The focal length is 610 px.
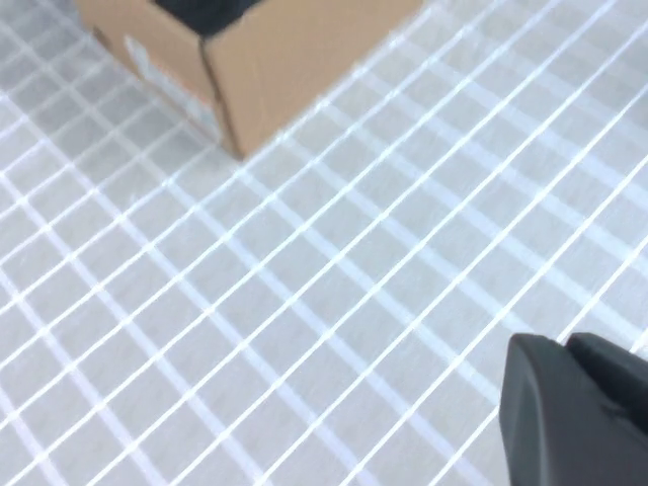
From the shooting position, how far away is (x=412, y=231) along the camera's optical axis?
0.46 m

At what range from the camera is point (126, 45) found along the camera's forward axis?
51.9 centimetres

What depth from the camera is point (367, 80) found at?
21.05 inches

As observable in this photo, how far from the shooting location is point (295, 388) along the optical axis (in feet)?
1.35

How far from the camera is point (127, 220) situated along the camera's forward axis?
1.622 ft

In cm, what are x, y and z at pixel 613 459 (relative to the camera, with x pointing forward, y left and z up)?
(6.9, -3.3, -2.3)

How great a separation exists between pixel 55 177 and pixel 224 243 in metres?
0.17

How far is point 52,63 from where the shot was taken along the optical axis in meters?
0.59

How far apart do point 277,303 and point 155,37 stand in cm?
21.5

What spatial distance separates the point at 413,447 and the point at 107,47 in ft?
1.43

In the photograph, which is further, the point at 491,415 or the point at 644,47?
the point at 644,47

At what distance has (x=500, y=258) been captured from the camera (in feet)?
1.45

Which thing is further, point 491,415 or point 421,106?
point 421,106

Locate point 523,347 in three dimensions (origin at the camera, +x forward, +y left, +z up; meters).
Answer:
(0.104, -0.035, -0.016)

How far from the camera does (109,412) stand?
41.9cm

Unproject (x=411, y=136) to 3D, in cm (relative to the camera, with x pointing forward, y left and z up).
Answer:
(50.2, -7.5, 9.5)

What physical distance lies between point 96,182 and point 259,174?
0.14 meters

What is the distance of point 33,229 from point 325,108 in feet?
0.85

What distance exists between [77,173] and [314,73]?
0.22 m

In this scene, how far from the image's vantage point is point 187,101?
19.52 inches

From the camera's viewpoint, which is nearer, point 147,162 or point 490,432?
point 490,432
